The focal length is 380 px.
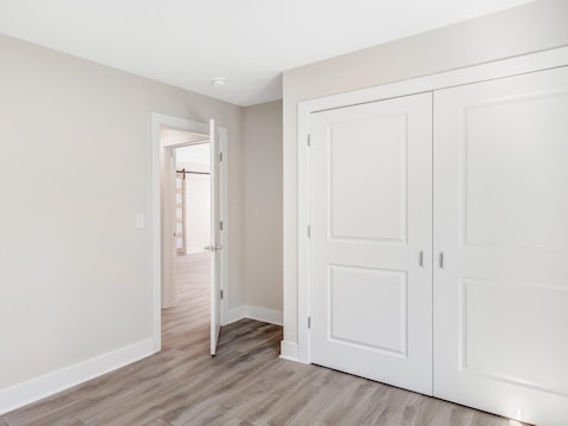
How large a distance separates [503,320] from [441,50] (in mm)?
1699

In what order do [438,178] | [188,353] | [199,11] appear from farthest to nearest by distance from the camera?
1. [188,353]
2. [438,178]
3. [199,11]

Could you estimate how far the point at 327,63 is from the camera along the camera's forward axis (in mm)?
2952

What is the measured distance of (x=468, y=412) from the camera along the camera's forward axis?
2428 millimetres

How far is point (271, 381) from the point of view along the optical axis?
110 inches

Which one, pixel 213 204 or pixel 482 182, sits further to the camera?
pixel 213 204

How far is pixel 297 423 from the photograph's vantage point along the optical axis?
2.27 meters

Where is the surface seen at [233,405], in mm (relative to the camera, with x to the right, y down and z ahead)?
(-331, 1244, 2439)

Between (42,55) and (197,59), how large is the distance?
107cm

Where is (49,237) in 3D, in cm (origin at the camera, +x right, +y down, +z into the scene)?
(-163, 17, 250)

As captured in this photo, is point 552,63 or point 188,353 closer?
point 552,63

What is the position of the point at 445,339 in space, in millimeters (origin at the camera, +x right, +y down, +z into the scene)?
(1022, 806, 2541)

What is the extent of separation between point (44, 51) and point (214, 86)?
141 cm

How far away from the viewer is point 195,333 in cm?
379

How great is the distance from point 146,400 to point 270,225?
7.29ft

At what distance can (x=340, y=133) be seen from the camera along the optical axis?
2.92 meters

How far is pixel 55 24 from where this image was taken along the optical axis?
2.19 m

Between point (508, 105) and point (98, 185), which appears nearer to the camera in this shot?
point (508, 105)

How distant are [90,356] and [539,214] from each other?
10.3ft

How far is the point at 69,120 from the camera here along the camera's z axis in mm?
2622

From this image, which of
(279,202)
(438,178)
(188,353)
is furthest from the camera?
(279,202)

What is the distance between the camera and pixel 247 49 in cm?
267

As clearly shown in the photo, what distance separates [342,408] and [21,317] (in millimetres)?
2157
